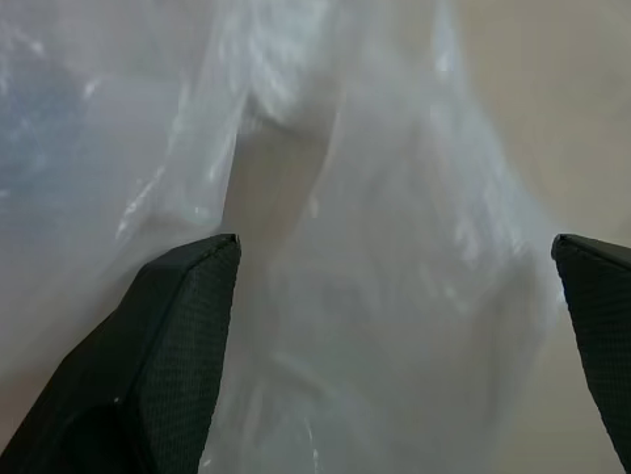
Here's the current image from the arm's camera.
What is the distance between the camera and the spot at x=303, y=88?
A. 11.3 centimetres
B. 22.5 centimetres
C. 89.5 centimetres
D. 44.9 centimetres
A
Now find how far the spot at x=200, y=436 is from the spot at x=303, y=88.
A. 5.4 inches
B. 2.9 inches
B
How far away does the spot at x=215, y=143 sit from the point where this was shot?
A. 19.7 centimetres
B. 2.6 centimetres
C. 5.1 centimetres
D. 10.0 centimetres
D
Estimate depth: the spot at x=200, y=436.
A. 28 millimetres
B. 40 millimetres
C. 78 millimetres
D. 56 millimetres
C
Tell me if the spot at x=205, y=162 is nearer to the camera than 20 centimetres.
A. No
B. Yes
B
